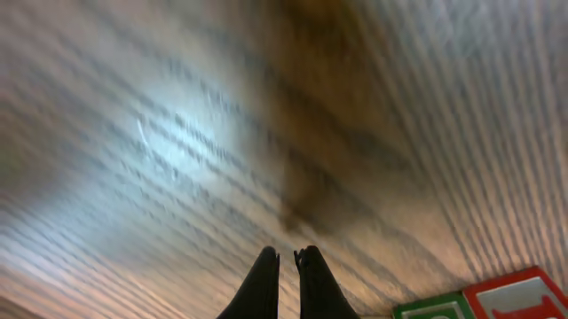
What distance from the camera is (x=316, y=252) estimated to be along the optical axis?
0.09 metres

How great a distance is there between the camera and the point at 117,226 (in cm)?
10.6

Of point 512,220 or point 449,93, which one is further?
point 512,220

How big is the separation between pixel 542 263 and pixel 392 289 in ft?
0.18

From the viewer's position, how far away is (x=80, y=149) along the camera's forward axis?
89 mm

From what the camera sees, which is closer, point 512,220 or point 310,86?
point 310,86

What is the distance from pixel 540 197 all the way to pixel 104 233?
0.504ft

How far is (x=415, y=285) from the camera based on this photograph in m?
0.12

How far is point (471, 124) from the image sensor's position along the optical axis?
0.08 metres

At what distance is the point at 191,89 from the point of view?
7.8 cm

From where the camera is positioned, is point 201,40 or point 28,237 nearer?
point 201,40

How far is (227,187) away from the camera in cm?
9.5

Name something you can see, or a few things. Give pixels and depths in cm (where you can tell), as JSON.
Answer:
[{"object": "green-edged block", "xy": [434, 307]}, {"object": "red-edged block", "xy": [520, 297], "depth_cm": 10.5}]

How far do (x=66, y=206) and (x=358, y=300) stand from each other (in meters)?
0.12

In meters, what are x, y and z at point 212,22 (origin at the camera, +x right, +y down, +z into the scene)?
(-0.018, -0.033, 0.069)

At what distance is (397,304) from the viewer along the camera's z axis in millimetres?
125

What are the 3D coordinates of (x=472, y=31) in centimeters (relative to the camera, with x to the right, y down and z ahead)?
(4.5, -3.1, 6.8)

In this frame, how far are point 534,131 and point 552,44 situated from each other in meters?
0.02
